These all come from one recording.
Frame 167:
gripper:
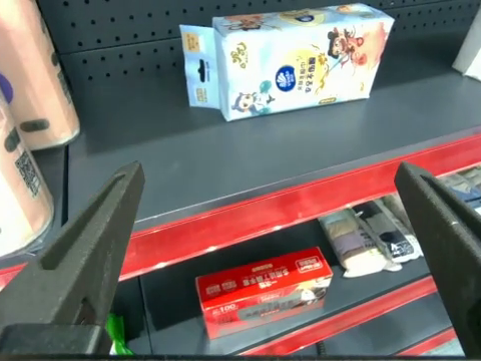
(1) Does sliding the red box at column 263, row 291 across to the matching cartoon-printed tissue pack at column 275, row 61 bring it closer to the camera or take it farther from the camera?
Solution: closer
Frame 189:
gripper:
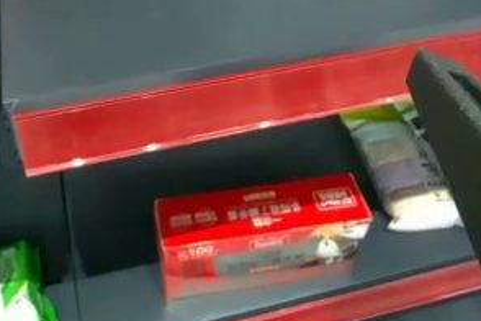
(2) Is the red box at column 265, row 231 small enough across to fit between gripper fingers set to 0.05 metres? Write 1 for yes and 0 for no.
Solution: 0
